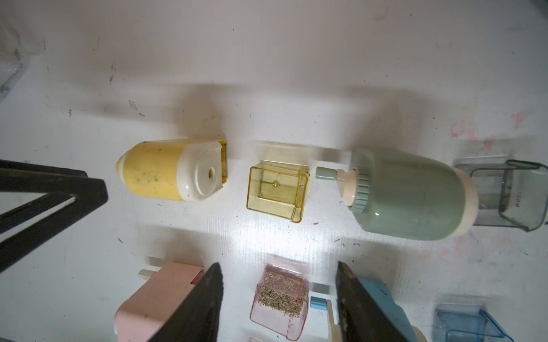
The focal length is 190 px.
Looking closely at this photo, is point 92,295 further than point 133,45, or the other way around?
point 92,295

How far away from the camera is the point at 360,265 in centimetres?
22.4

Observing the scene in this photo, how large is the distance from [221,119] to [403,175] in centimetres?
18.1

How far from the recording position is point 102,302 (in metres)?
0.282

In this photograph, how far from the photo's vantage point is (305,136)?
20.9 cm

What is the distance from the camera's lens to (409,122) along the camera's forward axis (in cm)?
19.4

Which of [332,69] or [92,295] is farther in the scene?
[92,295]

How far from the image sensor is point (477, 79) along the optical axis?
18.2 cm

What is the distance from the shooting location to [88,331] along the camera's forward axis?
29.4 centimetres

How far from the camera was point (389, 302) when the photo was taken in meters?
0.191

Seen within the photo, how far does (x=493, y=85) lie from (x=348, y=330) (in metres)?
0.244

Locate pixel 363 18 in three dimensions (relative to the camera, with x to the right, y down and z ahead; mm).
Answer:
(85, -137, 187)

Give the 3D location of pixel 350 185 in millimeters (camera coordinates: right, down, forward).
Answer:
(57, 12, 147)

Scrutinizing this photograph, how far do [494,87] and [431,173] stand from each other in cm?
14.2

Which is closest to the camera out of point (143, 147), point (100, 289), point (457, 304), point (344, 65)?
point (143, 147)

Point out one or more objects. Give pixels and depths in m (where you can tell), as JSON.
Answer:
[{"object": "green sharpener", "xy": [415, 195], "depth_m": 0.124}, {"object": "clear yellow tray", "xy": [275, 193]}, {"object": "yellow pencil sharpener", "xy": [171, 170], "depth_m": 0.141}]

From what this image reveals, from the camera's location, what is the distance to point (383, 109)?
196mm

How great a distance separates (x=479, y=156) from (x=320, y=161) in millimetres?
154
